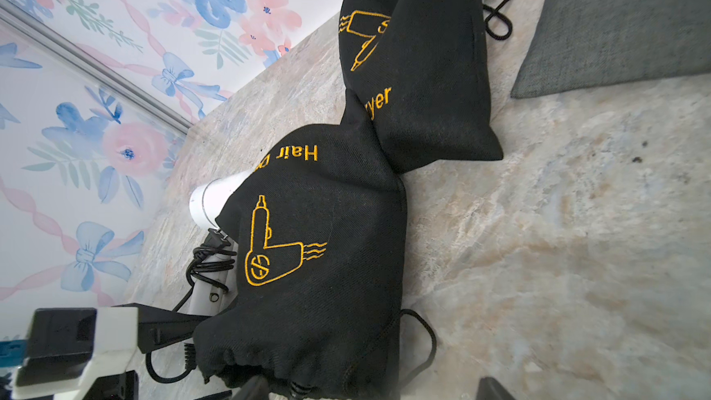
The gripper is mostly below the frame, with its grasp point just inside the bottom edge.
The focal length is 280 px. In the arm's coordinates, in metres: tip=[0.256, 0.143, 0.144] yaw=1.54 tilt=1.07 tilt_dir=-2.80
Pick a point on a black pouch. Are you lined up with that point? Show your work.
Black pouch: pixel (315, 216)
Where the gripper would land, going straight down: (482, 393)
Error right in the picture ≈ -0.095 m
Error up in the picture ≈ 0.122 m
Picture right, in the arm's axes = (cos(yaw), sin(yaw)) = (cos(1.54), sin(1.54)) = (0.031, 1.000)
Picture up, in the arm's axes = (-sin(yaw), cos(yaw)) = (-1.000, 0.031)
Move = error right × picture right + error up × picture up = -0.095 × (0.031, 1.000) + 0.122 × (-1.000, 0.031) = (-0.125, -0.091) m
Target = tip + move = (0.256, 0.143) + (-0.125, -0.091) = (0.131, 0.052) m
Distance to move = √((-0.125)² + (-0.091)²) = 0.155 m
Lined up (within 0.02 m)? 0.155 ≥ 0.02, so no
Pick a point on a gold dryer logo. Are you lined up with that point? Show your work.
Gold dryer logo: pixel (271, 261)
Where the gripper would land, going straight down: (482, 393)
Error right in the picture ≈ -0.136 m
Error up in the picture ≈ 0.091 m
Picture right, in the arm's axes = (cos(yaw), sin(yaw)) = (cos(1.54), sin(1.54)) = (0.031, 1.000)
Picture up, in the arm's axes = (-sin(yaw), cos(yaw)) = (-1.000, 0.031)
Move = error right × picture right + error up × picture up = -0.136 × (0.031, 1.000) + 0.091 × (-1.000, 0.031) = (-0.095, -0.133) m
Target = tip + move = (0.256, 0.143) + (-0.095, -0.133) = (0.161, 0.010) m
Distance to move = √((-0.095)² + (-0.133)²) = 0.163 m
Lined up (within 0.02 m)? 0.163 ≥ 0.02, so no
